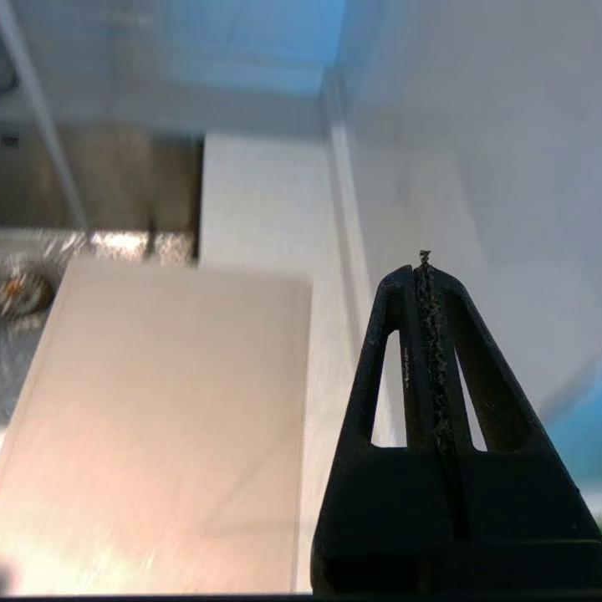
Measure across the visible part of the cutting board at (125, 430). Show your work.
Real span ≈ 25.3 cm
Opposite edges: (10, 423), (301, 442)
Apparent span = √((301 − 10)² + (442 − 423)²) = 292 px
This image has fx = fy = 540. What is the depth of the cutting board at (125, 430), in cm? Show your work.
Depth = focal length × real span ÷ apparent span = 540 × 25.3 ÷ 292 = 46.8 cm
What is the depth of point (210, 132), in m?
0.699
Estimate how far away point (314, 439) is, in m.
0.517
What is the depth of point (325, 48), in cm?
73.3
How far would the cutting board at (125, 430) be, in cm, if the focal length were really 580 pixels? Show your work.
Depth = focal length × real span ÷ apparent span = 580 × 25.3 ÷ 292 = 50.3 cm
